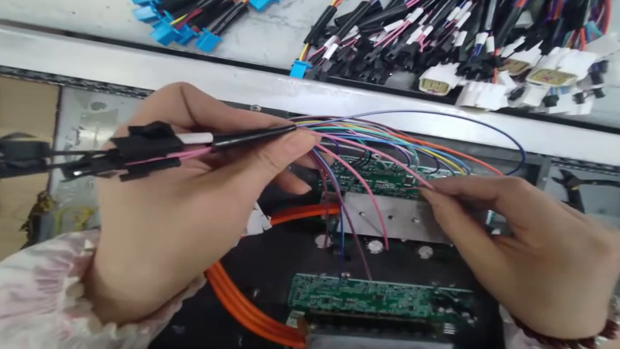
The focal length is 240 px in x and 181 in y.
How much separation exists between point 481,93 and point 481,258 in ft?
0.530

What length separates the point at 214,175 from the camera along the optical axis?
0.105 m

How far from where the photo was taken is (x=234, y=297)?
193 mm

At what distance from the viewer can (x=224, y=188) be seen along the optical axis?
0.100m

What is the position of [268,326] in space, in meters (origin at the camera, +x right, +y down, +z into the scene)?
(-0.031, 0.149, 0.201)

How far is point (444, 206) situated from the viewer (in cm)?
15.7

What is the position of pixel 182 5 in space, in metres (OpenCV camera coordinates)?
(-0.107, -0.187, 0.181)

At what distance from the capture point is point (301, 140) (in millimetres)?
116

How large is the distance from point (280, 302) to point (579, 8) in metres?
0.381

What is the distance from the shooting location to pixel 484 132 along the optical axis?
205 millimetres

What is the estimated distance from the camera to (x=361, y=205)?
0.584 ft

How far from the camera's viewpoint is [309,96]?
184 millimetres

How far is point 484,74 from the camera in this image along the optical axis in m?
0.177

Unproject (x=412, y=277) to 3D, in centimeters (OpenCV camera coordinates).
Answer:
(9.0, 11.7, 22.6)
